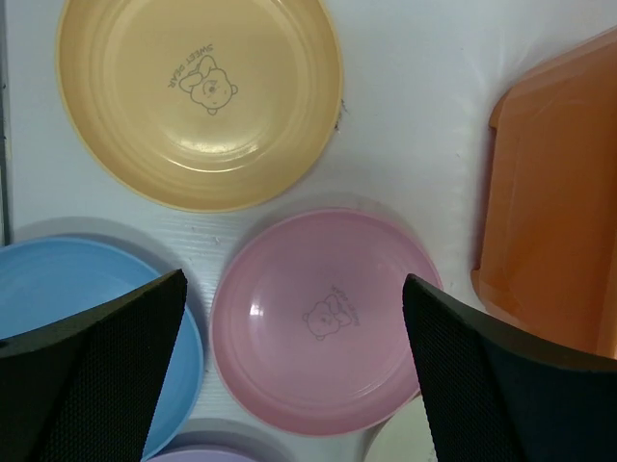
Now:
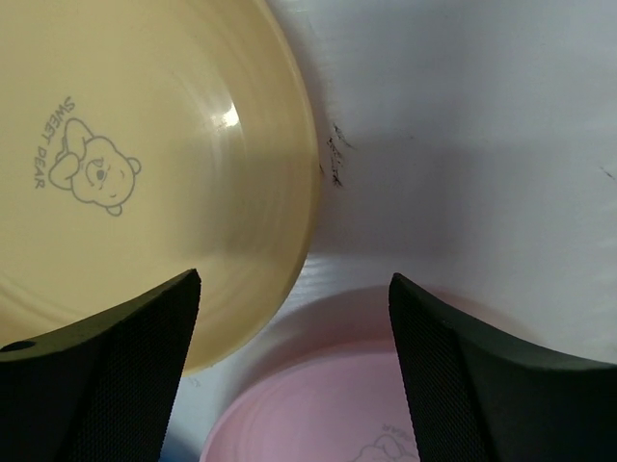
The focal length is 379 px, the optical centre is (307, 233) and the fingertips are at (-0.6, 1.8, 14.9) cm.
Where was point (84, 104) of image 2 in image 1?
[218, 50]
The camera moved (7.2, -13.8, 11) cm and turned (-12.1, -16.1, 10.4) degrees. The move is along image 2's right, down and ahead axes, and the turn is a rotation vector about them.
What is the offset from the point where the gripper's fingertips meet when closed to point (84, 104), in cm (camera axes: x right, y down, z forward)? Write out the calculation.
Same point in image 1: (218, 50)
Lens distortion: small
Without the rotation = (218, 50) rotated by (12.1, 16.1, -10.4) degrees = (280, -39)
Shift in x = 280 - 84 = 196 px
Pixels from centre = 280 - 307 = -27 px
Depth = (focal length * move right - pixels from centre * move ahead) / shift = (379 * 7.2 - (-27) * 11) / 196 = (2728.8 - (-297)) / 196 = 3025.8 / 196 = 15.4 cm
Right of the camera = (x - centre x) * depth / focal length = (84 - 307) * 15.4 / 379 = -9.1 cm
Down from the camera = (y - centre y) * depth / focal length = (104 - 233) * 15.4 / 379 = -5.2 cm
Offset = (right, down, depth) - fingertips = (-9.1, -5.2, 15.4) - (-0.6, 1.8, 14.9) = (-8.5, -7.0, 0.5) cm
Would closing now pinch that exact spot? no
